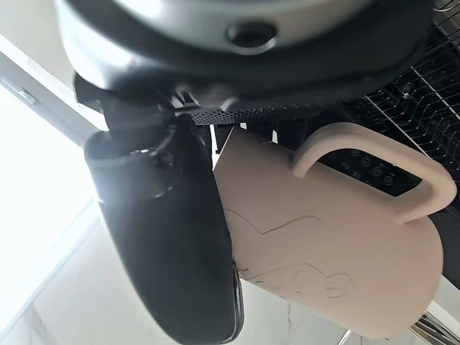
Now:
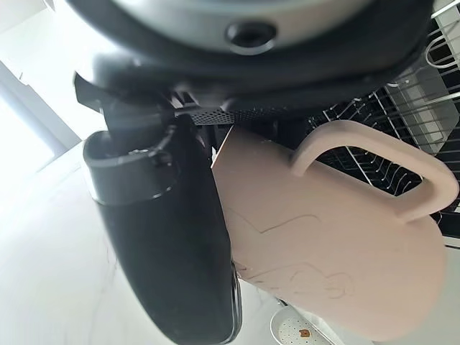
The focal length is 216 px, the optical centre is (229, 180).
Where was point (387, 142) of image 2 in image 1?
moved
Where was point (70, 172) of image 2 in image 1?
hidden
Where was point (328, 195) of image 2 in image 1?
moved
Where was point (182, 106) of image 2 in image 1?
on the gripper
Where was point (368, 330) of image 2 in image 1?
moved
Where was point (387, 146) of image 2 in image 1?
moved
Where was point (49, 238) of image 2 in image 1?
hidden
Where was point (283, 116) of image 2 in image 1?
on the gripper
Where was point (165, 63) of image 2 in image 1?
on the gripper
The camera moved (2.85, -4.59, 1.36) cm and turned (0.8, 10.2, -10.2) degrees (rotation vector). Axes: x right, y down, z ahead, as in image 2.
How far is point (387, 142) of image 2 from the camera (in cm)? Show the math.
Match in image 1: it moved, so can't triangulate
Estimated depth: about 8.0 cm
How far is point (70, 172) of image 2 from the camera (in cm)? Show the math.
Match in image 1: hidden, so can't triangulate
Estimated depth: about 68.2 cm
